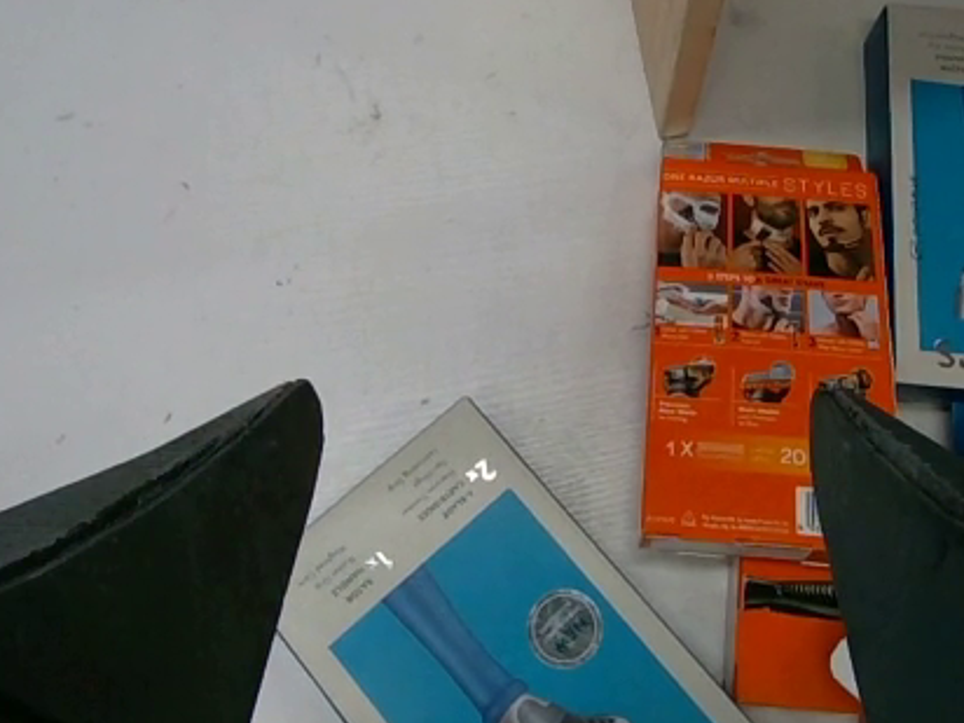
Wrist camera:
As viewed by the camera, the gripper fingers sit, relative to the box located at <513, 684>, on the right.
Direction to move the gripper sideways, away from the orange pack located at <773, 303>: left.
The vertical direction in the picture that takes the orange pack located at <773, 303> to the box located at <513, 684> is down.
